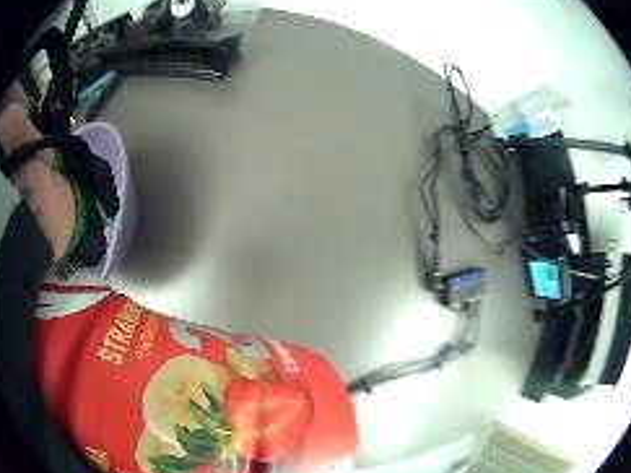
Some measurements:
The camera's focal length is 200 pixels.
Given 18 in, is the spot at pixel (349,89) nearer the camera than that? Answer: Yep.
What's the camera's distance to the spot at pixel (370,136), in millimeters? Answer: ~224 mm.
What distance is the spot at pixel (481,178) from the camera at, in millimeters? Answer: ~273 mm.
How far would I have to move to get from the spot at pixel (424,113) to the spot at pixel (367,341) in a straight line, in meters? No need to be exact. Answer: ~0.34 m.
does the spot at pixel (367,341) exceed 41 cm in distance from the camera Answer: Nope.
